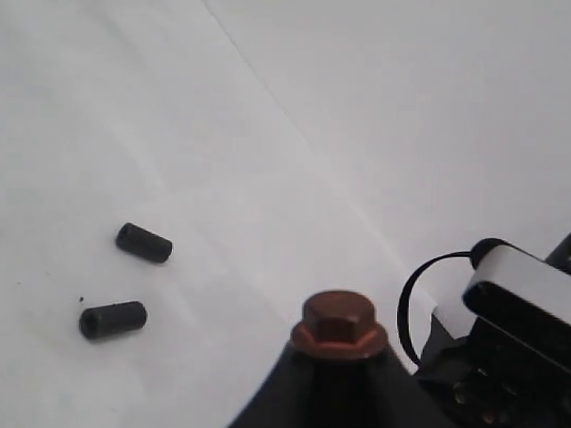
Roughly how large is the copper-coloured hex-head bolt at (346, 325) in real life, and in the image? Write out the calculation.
Actual size ≈ 1.7 cm
Edges: (297, 325), (379, 325)
Apparent size = 379 − 297 = 82 px
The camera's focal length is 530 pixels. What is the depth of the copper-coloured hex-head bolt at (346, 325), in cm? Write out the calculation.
Depth = focal length × actual size ÷ apparent size = 530 × 1.7 ÷ 82 = 11.0 cm
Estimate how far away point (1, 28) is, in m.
0.402
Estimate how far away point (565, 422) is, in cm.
21.7
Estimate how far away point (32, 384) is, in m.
0.256
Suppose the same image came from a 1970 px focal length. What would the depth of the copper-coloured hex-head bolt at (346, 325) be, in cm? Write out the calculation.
Depth = focal length × actual size ÷ apparent size = 1970 × 1.7 ÷ 82 = 40.8 cm
